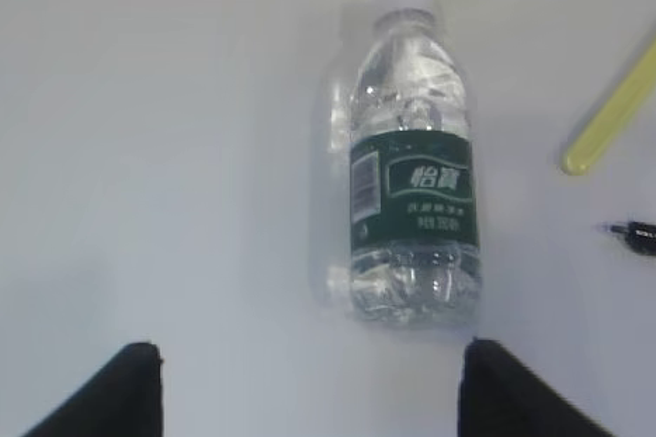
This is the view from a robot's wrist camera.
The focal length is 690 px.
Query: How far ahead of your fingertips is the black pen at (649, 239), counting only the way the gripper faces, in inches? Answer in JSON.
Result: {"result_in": 9.0}
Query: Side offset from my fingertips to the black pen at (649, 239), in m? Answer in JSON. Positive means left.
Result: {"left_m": -0.176}
